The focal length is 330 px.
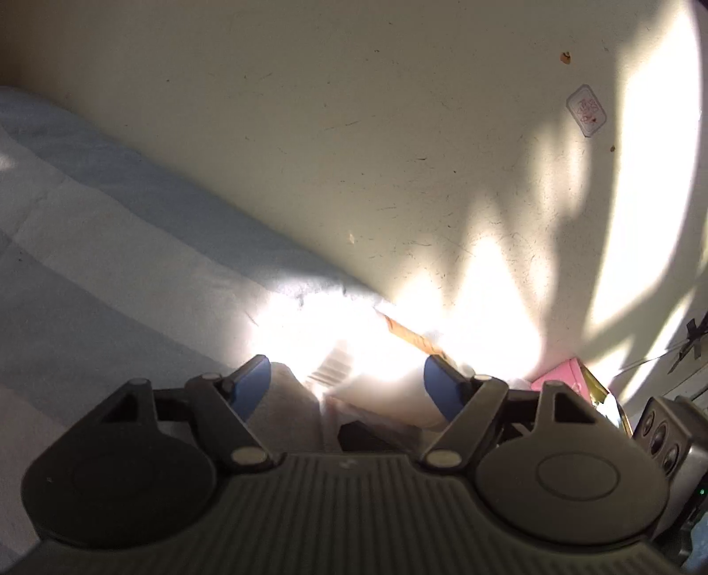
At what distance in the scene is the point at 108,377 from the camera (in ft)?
0.347

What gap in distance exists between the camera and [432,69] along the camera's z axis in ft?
0.494

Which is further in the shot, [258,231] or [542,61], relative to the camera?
[258,231]

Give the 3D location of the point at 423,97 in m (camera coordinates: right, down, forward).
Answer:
(0.044, -0.107, 0.163)

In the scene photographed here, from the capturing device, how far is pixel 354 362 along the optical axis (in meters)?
0.201

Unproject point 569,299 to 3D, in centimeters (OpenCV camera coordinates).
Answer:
(21.5, 1.3, 26.6)

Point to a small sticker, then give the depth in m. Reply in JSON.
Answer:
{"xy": [586, 111], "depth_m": 0.149}

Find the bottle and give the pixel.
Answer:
[385,389]

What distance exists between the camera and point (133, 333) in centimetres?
12.5

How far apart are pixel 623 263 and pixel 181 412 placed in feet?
1.137

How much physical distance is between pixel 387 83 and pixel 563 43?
0.377 feet

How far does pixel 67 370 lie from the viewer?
0.309ft

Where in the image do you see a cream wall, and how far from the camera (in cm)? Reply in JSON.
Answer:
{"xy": [354, 133], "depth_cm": 18.2}

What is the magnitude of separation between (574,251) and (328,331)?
210 millimetres

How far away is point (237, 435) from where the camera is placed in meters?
0.068

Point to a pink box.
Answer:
[564,376]

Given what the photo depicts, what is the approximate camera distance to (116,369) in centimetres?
11.0

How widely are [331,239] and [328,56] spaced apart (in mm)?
127

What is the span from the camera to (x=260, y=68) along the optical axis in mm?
154

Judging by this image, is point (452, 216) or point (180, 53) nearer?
point (180, 53)

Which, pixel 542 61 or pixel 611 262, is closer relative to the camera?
pixel 542 61
